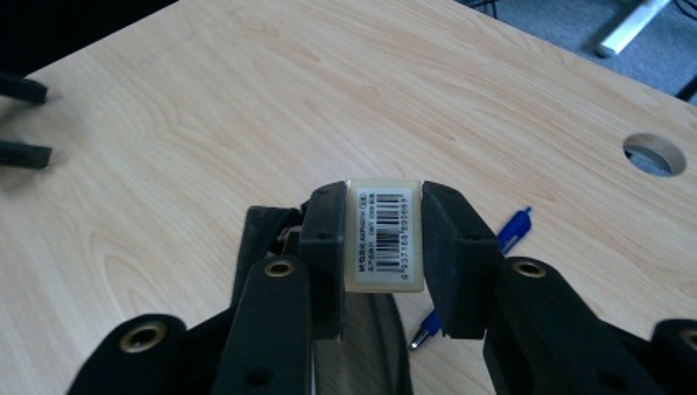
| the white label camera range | 11.1 centimeters |
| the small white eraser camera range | 10.2 centimeters |
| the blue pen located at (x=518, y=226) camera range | 27.3 centimeters |
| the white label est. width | 1.6 centimeters |
